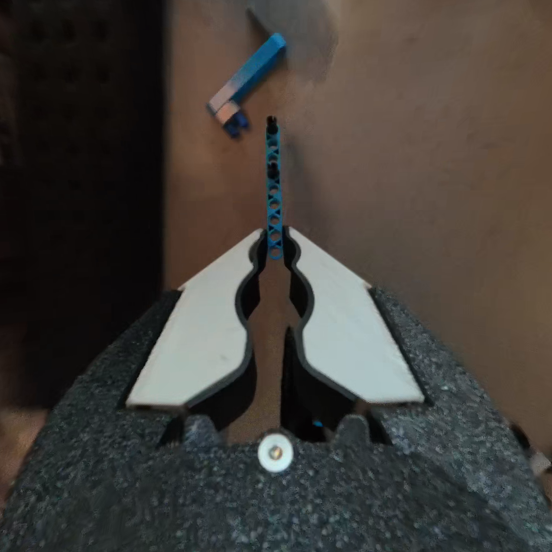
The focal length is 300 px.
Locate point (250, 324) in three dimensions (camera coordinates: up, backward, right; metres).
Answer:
(-0.031, -0.204, -0.017)

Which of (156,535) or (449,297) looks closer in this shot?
(156,535)

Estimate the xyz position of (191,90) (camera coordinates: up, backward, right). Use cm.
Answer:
(11.5, -17.9, -5.2)

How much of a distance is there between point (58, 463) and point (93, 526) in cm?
1.7

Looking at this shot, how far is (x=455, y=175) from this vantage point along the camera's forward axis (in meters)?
0.150

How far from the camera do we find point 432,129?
148 mm

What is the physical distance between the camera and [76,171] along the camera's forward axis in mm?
191

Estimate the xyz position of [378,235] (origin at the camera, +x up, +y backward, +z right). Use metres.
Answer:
(0.024, -0.167, 0.058)

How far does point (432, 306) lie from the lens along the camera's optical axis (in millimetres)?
168

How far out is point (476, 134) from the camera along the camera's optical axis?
0.470 feet

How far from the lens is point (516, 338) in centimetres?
15.9

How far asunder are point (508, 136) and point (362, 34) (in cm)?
8.9

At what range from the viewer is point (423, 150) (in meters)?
0.151

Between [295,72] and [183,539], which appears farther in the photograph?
[295,72]

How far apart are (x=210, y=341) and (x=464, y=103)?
16.3 centimetres

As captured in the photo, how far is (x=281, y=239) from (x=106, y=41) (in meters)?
0.156

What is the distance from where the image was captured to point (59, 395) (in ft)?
0.795

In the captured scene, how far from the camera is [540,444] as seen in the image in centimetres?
16.8

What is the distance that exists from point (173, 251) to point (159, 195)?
3.9 cm

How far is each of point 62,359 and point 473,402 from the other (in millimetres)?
266

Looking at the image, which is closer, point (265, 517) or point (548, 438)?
point (265, 517)
